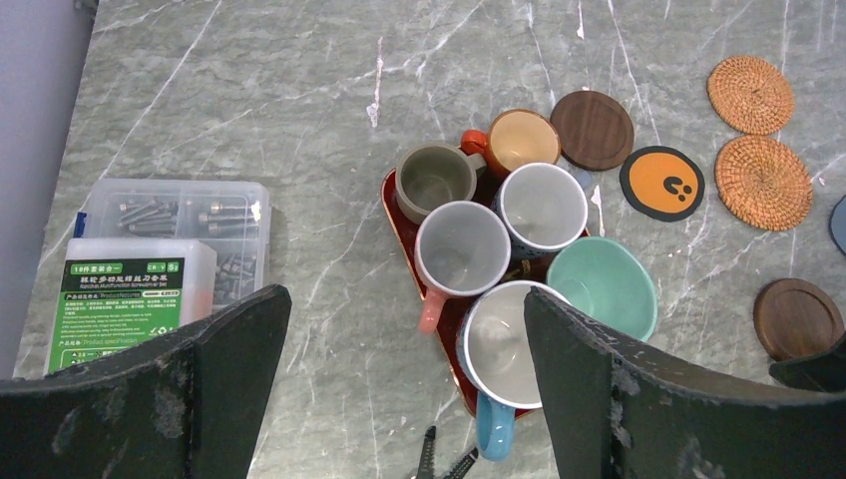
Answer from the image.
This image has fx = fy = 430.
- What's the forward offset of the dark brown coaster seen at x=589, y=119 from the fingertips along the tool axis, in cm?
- 29.9 centimetres
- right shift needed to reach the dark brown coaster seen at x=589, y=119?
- yes
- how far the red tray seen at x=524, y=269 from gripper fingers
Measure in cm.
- 27.1 centimetres
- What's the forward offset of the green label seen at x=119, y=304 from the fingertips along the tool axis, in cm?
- 6.1 centimetres
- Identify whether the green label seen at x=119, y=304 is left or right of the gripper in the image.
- left
